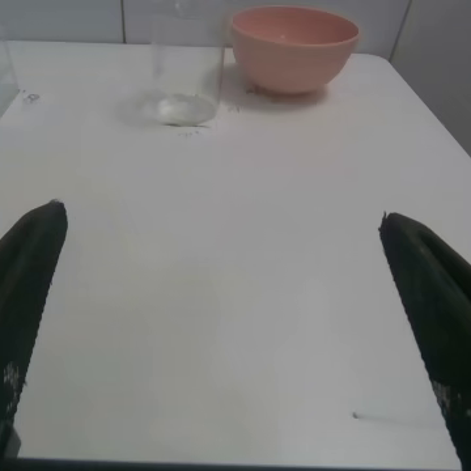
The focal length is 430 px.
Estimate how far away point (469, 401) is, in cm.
8.2
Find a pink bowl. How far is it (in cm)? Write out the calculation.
Pixel: (285, 47)
Endpoints: (233, 50), (352, 50)
Size in the image = 352 - 233 = 119 px
Actual size ≈ 12.7 cm
Distance from the camera = focal length · actual size / size in the image = 430 · 12.7 / 119 = 45.9 cm
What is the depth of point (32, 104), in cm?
48.4
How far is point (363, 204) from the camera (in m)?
0.36
